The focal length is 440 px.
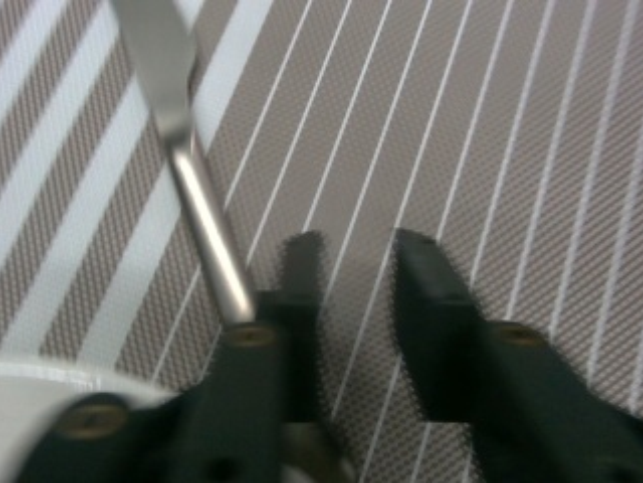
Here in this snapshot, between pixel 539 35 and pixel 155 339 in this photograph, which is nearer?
pixel 155 339

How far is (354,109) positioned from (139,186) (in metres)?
0.072

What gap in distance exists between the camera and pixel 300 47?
14.5 cm

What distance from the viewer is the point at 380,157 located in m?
0.137

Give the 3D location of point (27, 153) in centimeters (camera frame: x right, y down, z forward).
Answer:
(-9.4, -2.8, 13.7)

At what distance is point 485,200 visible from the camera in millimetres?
133

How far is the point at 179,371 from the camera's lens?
122mm

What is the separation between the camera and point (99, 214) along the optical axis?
0.132 metres

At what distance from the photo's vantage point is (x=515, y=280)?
0.128 metres

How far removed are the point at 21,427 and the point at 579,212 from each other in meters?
0.156

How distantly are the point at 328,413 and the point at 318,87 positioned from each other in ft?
0.327

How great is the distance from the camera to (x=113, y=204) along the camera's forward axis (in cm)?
13.3

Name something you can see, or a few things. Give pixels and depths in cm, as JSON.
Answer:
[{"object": "metal utensil", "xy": [193, 192], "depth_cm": 13.1}, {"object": "striped placemat", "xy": [515, 151], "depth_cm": 13.7}]

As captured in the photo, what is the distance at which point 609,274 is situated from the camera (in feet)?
0.420

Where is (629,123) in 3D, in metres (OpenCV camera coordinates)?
(0.098, -0.037, 0.139)

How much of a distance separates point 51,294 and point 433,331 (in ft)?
0.368
